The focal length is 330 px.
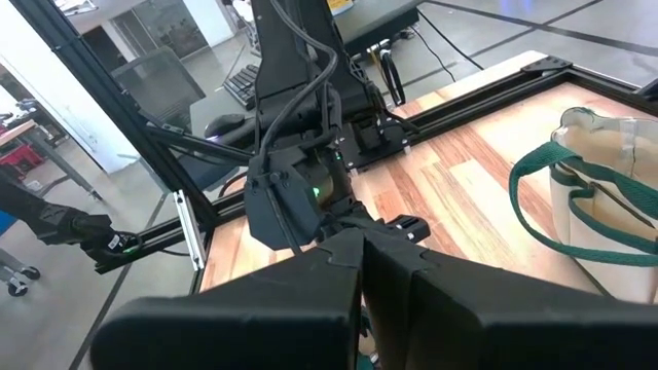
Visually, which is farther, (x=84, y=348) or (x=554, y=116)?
(x=84, y=348)

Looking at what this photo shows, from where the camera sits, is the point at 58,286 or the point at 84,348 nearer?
the point at 84,348

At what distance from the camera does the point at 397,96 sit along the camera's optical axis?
1.47 meters

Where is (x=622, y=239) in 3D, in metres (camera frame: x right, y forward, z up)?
(0.212, 0.239, -0.038)

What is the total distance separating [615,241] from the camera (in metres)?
0.24

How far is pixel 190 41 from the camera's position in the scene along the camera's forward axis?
4129 mm

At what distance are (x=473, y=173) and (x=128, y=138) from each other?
1.851 ft

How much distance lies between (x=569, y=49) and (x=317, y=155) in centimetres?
288.0

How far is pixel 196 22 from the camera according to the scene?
4032mm

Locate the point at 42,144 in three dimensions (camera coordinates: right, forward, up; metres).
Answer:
(-2.930, 3.393, 0.436)

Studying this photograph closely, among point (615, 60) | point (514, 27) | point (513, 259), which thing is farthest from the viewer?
point (514, 27)

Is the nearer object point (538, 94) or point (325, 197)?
point (325, 197)

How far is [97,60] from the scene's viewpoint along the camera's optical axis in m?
0.50

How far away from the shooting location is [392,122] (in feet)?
2.10

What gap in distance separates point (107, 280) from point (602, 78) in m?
2.83

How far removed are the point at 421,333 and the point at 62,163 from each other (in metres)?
4.39

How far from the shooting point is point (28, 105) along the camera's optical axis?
3368mm

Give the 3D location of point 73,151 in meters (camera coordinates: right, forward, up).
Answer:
(-2.931, 3.805, 0.406)

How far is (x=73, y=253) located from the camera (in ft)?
9.52

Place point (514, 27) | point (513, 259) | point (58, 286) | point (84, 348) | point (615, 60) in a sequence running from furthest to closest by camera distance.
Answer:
point (514, 27) → point (58, 286) → point (615, 60) → point (84, 348) → point (513, 259)

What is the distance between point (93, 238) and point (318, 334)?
2.648ft

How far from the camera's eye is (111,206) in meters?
3.20

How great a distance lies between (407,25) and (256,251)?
0.77 m
